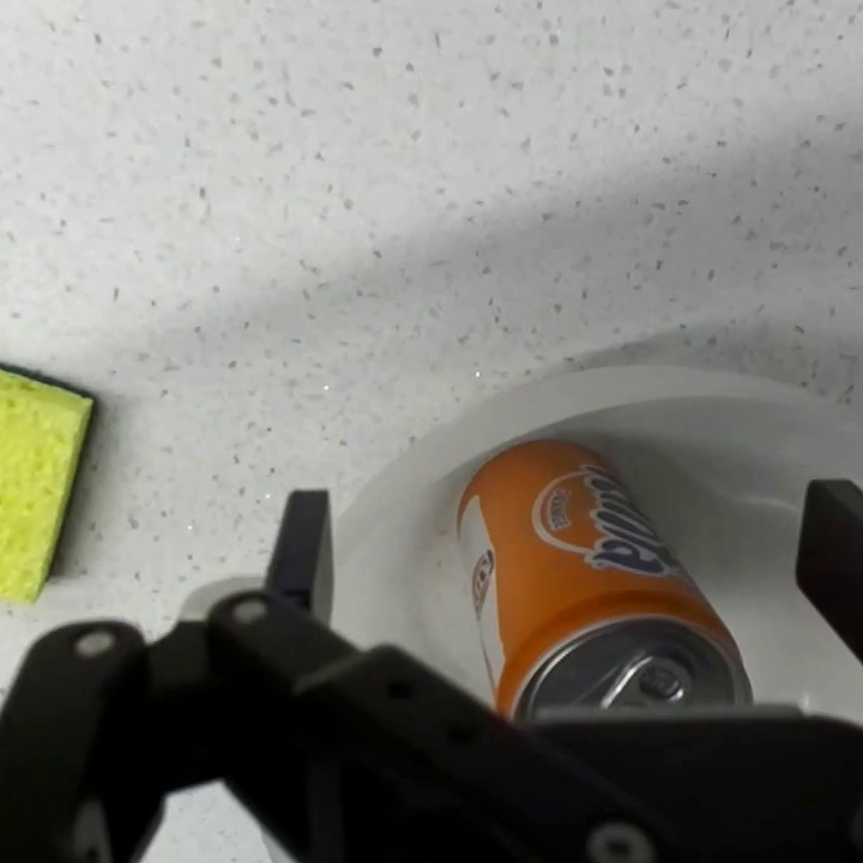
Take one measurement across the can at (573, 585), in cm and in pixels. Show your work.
True size ≈ 4.9 cm
Endpoints: (474, 607), (679, 563)
Size in pixels = √((679 - 474)² + (607 - 563)²) = 210 px
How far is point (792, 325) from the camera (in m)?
0.27
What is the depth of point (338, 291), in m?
0.26
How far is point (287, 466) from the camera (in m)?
0.28
